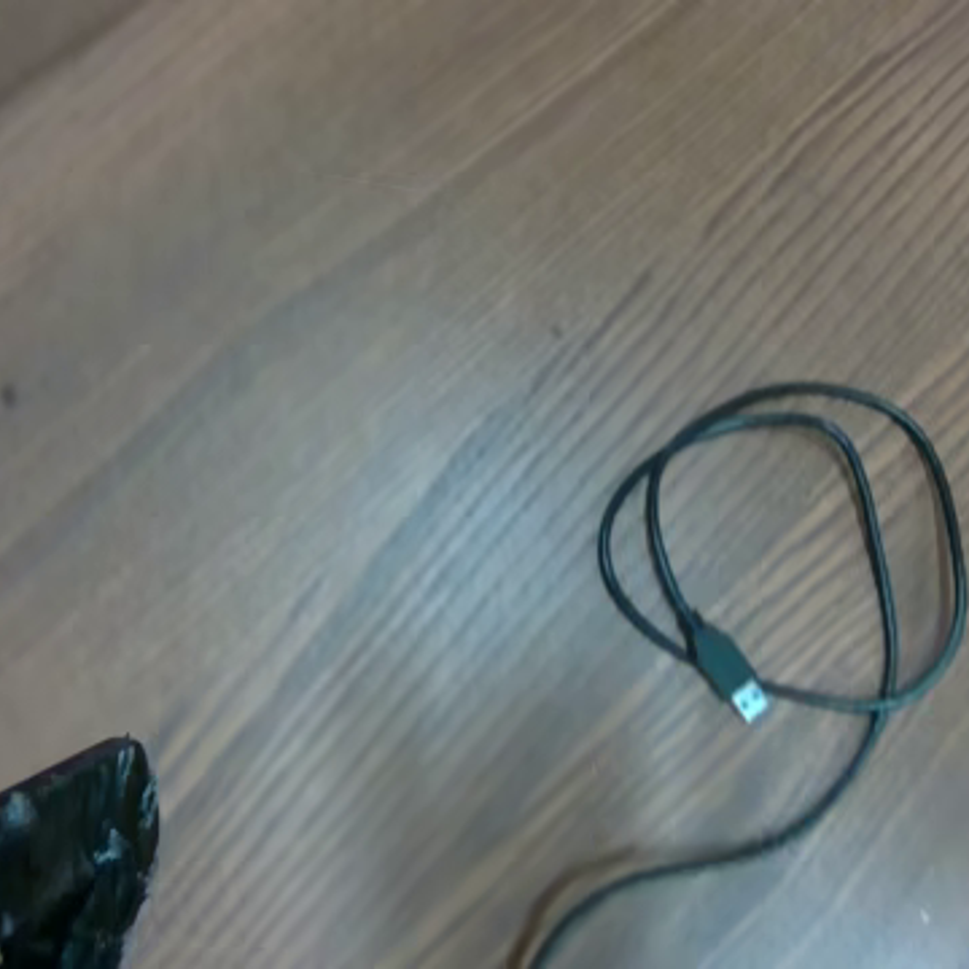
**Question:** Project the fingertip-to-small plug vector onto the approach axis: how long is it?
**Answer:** approx. 20.4 cm

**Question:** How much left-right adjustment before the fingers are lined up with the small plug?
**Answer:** 5.2 cm right

